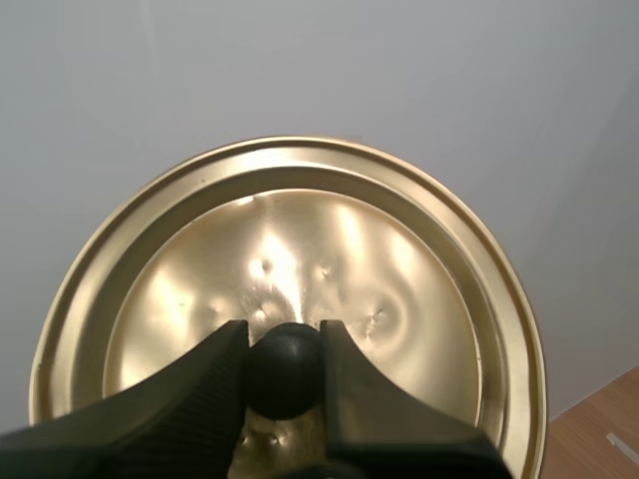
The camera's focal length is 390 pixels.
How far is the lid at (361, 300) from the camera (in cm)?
13.3
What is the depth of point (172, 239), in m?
0.145
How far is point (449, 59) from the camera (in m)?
0.380
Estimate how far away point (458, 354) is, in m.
0.136
